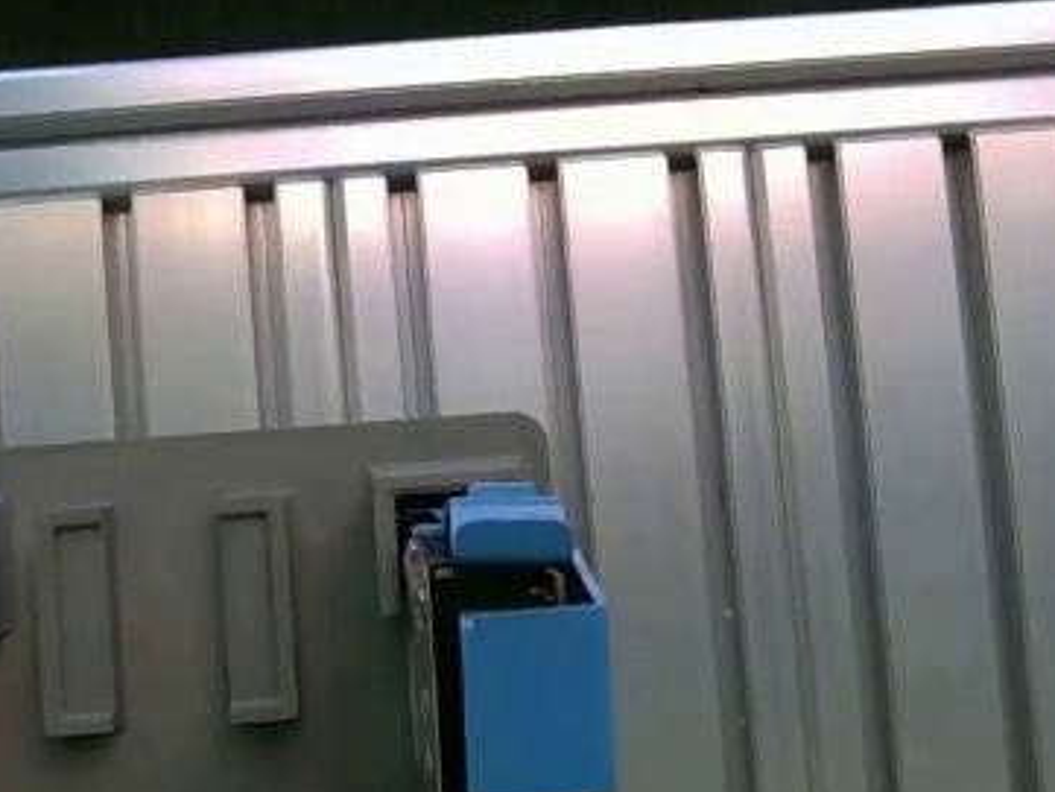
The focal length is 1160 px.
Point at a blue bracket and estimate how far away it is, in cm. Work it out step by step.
Position in the image: (536, 664)
Edge pixels: (461, 646), (606, 634)
Span in pixels = √((606 - 461)² + (646 - 634)²) = 145 px
True span ≈ 2.0 cm
Depth = focal length · true span / span in pixels = 1160 · 2.0 / 145 = 16.0 cm
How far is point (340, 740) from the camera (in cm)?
30.6
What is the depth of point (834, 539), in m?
0.321
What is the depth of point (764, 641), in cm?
32.0
